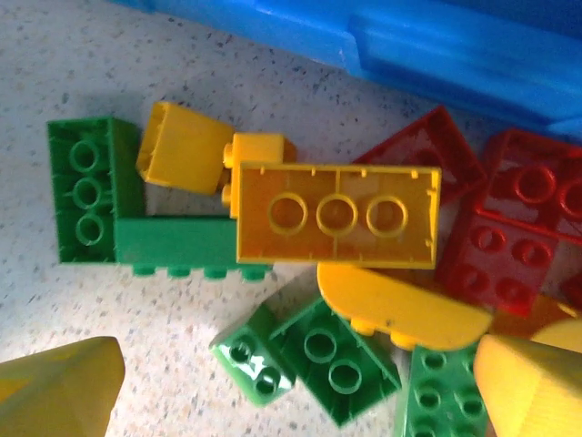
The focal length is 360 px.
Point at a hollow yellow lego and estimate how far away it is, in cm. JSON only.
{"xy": [366, 216], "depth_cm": 11.3}
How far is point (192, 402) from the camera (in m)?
0.179
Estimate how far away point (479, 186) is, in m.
0.130
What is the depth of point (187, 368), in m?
0.178
